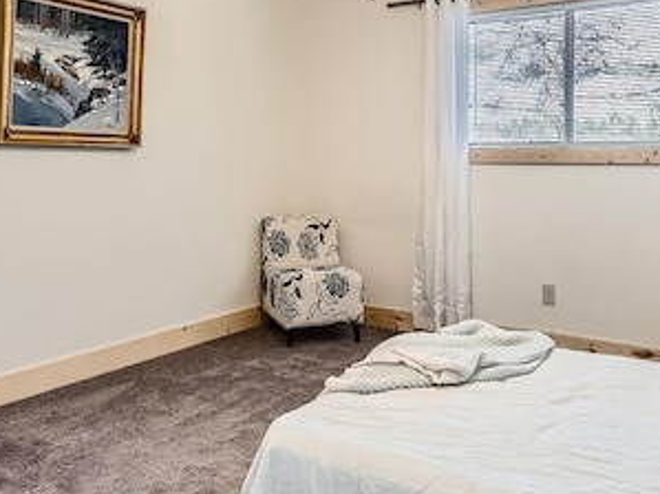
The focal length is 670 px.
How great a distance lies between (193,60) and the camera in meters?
4.28

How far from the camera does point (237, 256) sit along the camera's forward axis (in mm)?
4794

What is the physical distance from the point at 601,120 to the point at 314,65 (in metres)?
2.16

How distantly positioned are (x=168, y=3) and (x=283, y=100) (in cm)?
126

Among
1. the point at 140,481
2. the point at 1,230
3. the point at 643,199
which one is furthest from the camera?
the point at 643,199

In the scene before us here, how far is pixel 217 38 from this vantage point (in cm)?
444

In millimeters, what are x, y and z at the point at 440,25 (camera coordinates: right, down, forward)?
(741, -1500, 4370)

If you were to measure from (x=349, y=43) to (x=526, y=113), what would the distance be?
1.43 metres

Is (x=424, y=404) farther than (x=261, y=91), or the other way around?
(x=261, y=91)

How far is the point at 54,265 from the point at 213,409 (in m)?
1.15

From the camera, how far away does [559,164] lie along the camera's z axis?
4168 mm

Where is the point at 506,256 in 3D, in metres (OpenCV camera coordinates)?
(1.14, 0.04, 4.40)

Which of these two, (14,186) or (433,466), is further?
(14,186)

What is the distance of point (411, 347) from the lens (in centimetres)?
256

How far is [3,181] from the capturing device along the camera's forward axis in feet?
10.9

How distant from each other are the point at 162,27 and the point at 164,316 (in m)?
1.81

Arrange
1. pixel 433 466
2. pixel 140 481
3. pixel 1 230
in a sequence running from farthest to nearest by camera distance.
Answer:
pixel 1 230, pixel 140 481, pixel 433 466

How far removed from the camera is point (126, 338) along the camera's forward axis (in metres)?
4.04

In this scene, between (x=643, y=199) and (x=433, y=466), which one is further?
(x=643, y=199)

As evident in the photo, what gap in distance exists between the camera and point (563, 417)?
2.07 m

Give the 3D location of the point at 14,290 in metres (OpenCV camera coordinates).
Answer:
(-1.60, 0.20, 3.43)

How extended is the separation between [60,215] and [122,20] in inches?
45.4

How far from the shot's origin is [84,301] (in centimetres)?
378
